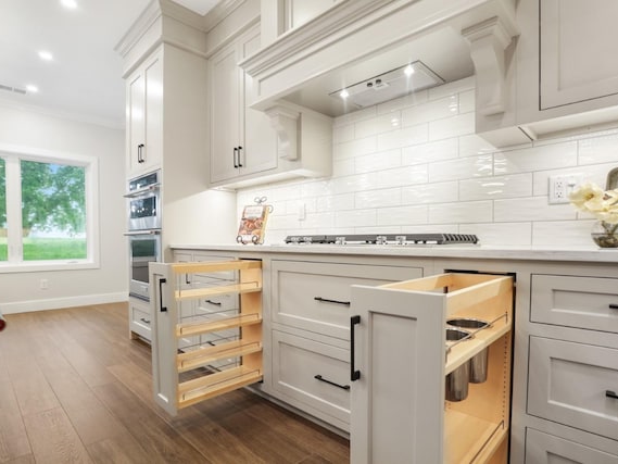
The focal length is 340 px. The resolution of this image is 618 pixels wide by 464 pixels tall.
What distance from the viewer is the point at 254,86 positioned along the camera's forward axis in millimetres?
2083

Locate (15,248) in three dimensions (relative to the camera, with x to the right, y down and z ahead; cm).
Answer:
(-371, 21, 429)

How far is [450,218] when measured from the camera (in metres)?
1.76

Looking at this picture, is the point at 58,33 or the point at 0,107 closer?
the point at 58,33

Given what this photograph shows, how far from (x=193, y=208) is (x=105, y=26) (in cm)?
164

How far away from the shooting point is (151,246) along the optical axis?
281cm

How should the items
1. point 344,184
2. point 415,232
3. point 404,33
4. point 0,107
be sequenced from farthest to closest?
point 0,107
point 344,184
point 415,232
point 404,33

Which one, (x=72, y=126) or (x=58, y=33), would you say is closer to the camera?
(x=58, y=33)

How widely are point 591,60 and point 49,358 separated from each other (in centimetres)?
366

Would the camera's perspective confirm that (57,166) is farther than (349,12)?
Yes

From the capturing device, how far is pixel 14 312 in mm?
4190

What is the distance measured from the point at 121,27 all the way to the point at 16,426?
9.47 ft

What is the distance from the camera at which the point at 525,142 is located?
1.52 m

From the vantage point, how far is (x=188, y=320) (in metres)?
2.48

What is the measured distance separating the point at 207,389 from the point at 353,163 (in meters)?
1.52

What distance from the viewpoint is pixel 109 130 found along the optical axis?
4935 millimetres

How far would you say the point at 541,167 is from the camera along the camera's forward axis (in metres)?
1.49

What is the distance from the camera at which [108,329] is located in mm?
3457

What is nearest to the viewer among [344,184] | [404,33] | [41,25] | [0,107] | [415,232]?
[404,33]

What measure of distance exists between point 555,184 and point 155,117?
2.73 metres

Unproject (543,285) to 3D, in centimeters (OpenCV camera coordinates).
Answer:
(68, 16, 101)

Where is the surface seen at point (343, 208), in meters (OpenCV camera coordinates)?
(0.23, -0.16, 2.24)

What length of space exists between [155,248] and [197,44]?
1.71m
